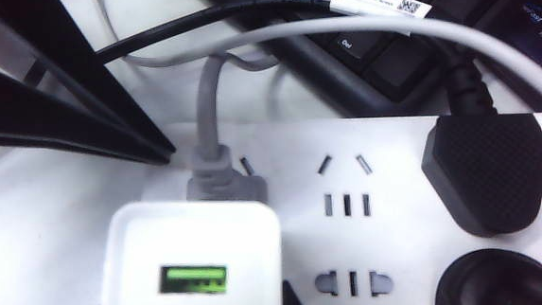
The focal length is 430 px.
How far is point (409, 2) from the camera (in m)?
0.177
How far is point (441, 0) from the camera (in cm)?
17.7
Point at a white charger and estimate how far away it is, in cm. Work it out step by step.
Pixel: (187, 280)
Edges: (104, 276), (280, 276)
Size in pixels = 280 - 104 = 176 px
Real size ~ 3.2 cm
Depth = focal length * real size / size in pixels = 430 * 3.2 / 176 = 7.8 cm
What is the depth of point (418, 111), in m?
0.173
